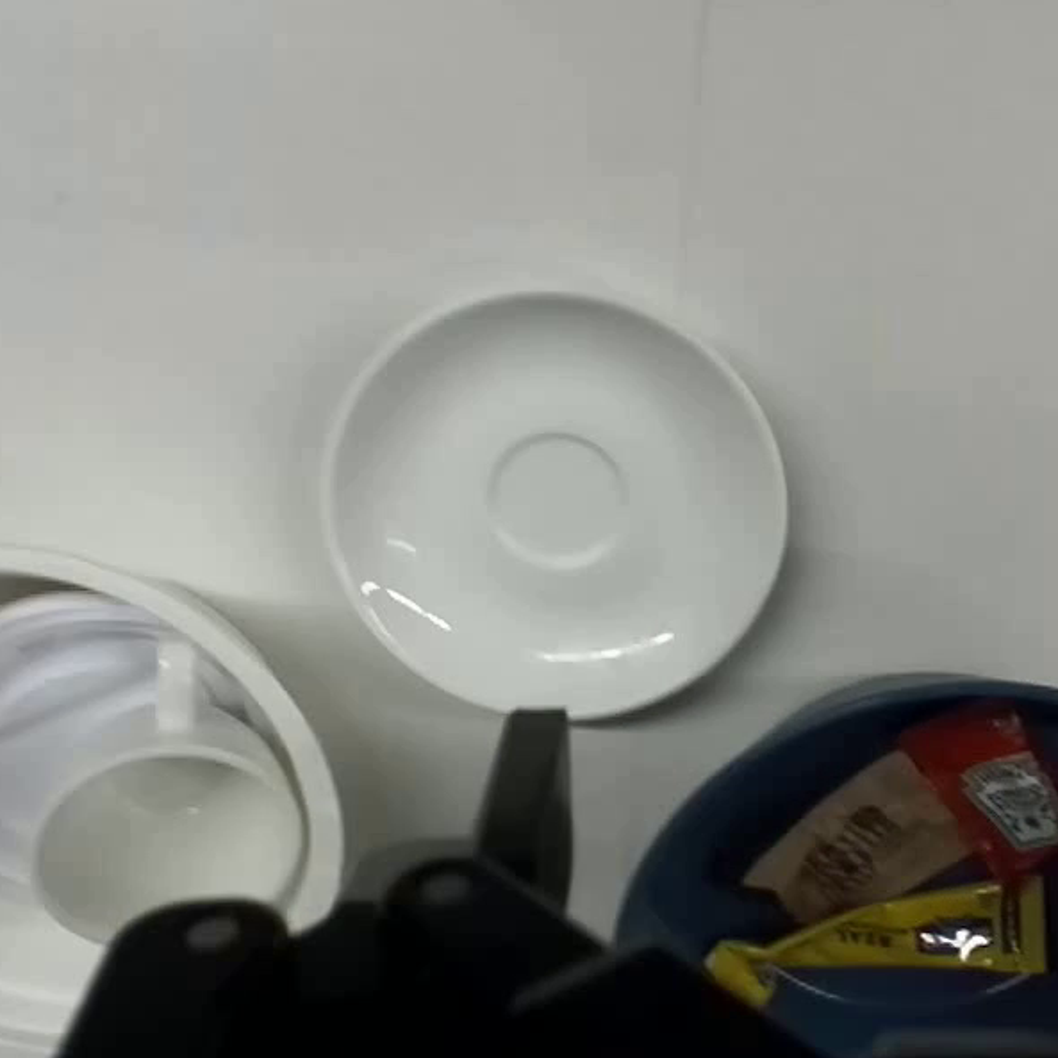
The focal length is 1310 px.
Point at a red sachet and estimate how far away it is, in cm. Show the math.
Position in the image: (1008, 793)
Endpoints: (955, 814), (1039, 754)
Apparent span = sqrt((1039 - 955)**2 + (814 - 754)**2) = 103 px
Physical span ~ 3.0 cm
Depth = focal length * physical span / apparent span = 1310 * 3.0 / 103 = 38.2 cm
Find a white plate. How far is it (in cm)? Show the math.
Position in the image: (550, 462)
Endpoints: (326, 479), (785, 527)
Apparent span = sqrt((785 - 326)**2 + (527 - 479)**2) = 462 px
Physical span ~ 12.3 cm
Depth = focal length * physical span / apparent span = 1310 * 12.3 / 462 = 34.9 cm
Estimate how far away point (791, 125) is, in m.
0.33
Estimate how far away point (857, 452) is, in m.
0.36
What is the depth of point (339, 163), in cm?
33.2
